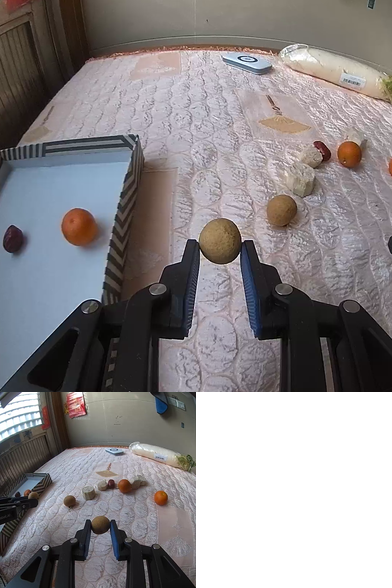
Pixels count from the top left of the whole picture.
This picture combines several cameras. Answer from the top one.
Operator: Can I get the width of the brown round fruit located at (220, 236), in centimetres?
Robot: 2.2 centimetres
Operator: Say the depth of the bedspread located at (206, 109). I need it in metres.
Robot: 0.299 metres
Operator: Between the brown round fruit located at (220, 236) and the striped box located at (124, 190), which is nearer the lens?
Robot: the brown round fruit
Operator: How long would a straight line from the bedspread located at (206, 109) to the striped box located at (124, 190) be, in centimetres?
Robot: 18.5 centimetres
